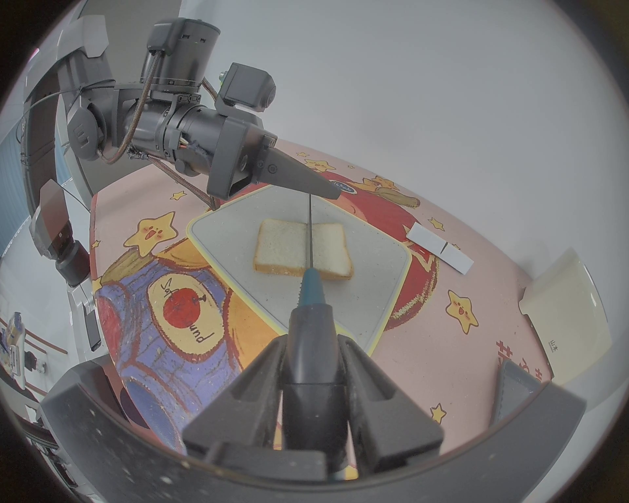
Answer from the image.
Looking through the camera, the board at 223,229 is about 20 cm away.
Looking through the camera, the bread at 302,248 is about 18 cm away.
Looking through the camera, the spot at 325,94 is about 37 cm away.
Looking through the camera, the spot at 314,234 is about 20 cm away.
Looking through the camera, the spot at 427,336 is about 15 cm away.
